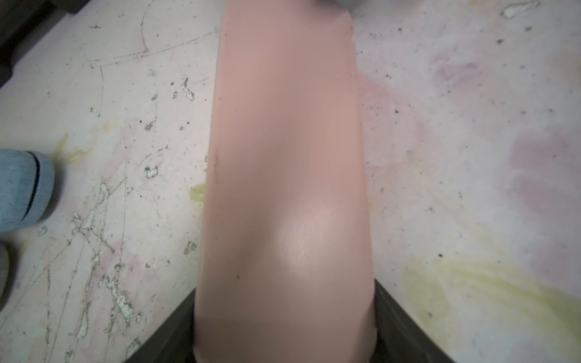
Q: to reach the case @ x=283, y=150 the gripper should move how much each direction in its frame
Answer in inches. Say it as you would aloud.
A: Left zero inches, up two inches, forward one inch.
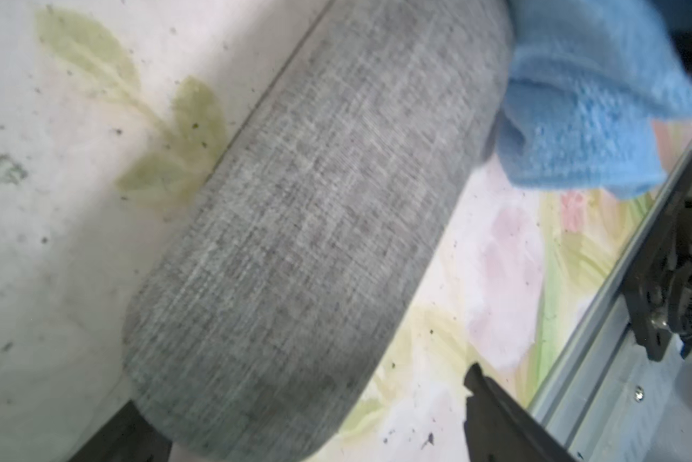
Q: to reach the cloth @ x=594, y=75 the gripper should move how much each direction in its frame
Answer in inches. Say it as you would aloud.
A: Right three inches, up three inches, forward two inches.
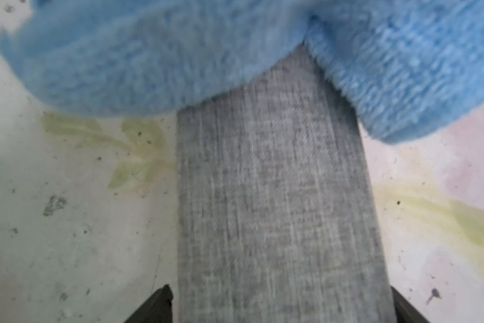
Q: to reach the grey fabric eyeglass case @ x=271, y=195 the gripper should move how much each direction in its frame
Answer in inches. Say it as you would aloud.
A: Left zero inches, up two inches, back zero inches.
